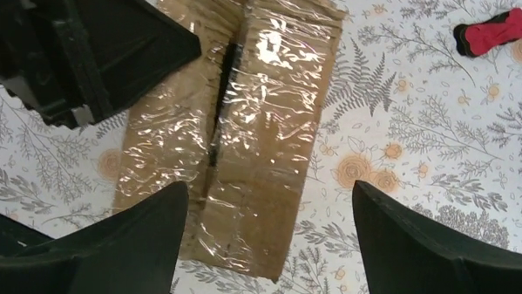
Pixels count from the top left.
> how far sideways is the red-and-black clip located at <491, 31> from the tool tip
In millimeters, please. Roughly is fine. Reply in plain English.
257 mm to the right to line up with the red-and-black clip located at <491, 31>.
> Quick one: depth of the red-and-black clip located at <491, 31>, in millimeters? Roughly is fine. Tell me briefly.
About 398 mm from the camera.
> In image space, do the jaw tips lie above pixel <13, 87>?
No.
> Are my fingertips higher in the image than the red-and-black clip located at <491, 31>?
No.
